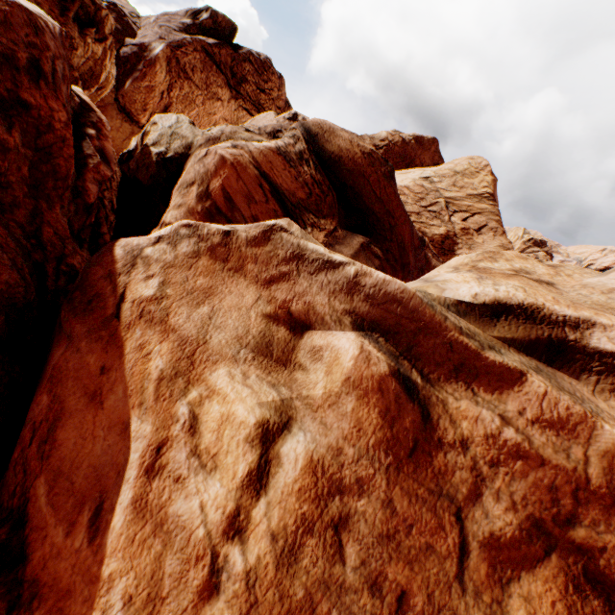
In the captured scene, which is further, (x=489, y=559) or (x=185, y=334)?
(x=185, y=334)

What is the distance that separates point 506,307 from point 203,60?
118 ft

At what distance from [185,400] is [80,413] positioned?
1.57 m

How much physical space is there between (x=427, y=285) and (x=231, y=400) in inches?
143

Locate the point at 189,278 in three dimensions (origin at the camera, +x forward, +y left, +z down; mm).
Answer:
(5355, 2050, -510)

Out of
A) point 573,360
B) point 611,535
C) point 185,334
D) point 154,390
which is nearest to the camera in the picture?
point 611,535

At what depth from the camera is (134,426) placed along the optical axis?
436 centimetres

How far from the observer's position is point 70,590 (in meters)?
3.61

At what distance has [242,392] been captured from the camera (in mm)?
4332

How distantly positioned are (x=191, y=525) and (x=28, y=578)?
212 centimetres

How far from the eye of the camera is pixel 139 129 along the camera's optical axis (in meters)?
28.2

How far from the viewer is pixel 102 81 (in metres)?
14.2

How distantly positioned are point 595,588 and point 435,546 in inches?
59.0

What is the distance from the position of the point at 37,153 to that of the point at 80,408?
4.86 m

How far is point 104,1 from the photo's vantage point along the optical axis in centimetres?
2764

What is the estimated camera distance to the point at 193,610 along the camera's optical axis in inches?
132

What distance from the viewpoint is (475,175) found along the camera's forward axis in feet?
134

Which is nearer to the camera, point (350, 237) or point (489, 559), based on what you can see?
point (489, 559)

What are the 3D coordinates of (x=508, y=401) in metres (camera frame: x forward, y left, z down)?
(3.56, -2.33, 1.09)

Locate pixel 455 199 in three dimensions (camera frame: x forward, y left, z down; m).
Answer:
(38.59, -18.51, -13.57)

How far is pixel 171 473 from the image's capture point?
3.92 meters

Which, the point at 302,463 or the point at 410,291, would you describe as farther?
the point at 410,291

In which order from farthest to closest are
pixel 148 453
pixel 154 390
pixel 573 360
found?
pixel 154 390
pixel 148 453
pixel 573 360
